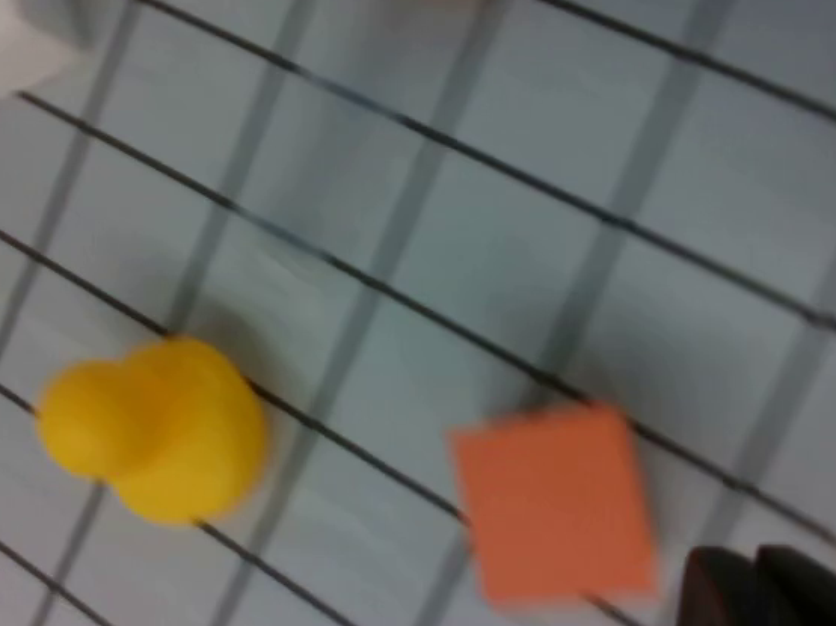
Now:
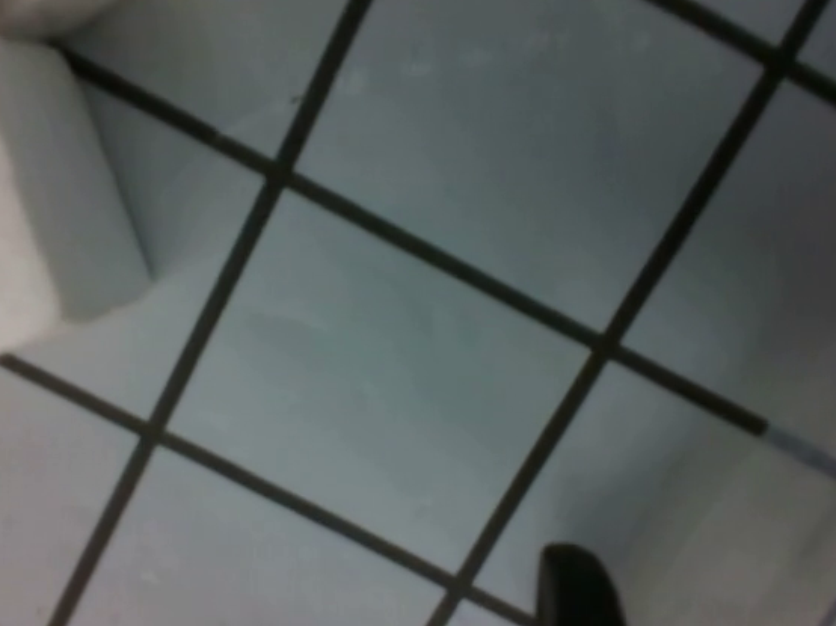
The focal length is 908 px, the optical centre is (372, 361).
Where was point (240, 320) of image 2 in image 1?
[137, 98]
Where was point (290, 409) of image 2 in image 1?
[159, 143]
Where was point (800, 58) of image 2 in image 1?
out of view
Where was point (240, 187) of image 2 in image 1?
[139, 32]
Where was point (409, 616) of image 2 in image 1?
[213, 254]
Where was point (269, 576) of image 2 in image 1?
[146, 237]
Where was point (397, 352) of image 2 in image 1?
[208, 107]
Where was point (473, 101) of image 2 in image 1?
out of view
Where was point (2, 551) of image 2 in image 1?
[25, 231]
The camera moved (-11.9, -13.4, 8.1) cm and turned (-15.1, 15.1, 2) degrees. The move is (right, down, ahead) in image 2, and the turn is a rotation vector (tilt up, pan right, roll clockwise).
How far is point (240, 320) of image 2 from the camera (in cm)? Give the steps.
In image 1: (137, 98)
Lens distortion: small
With the camera's turn undone = (137, 98) rotated by (15.1, -15.1, -2) degrees = (-216, -231)
Disparity in y = -231 − 320 = -551 px
Pixels from centre = -231 − 361 = -592 px
Depth = (focal length × move down − pixels from centre × move ahead) / disparity = (908 × (-13.4) − (-592) × 8.1) / (-551) = (-12167.2 − (-4795.2)) / (-551) = -7372 / (-551) = 13.4 cm
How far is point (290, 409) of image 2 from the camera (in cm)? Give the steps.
In image 1: (159, 143)
Lens distortion: small
With the camera's turn undone = (159, 143) rotated by (15.1, -15.1, -2) degrees = (-176, -165)
Disparity in y = -165 − 409 = -574 px
Pixels from centre = -165 − 361 = -526 px
Depth = (focal length × move down − pixels from centre × move ahead) / disparity = (908 × (-13.4) − (-526) × 8.1) / (-574) = (-12167.2 − (-4260.6)) / (-574) = -7906.6 / (-574) = 13.8 cm
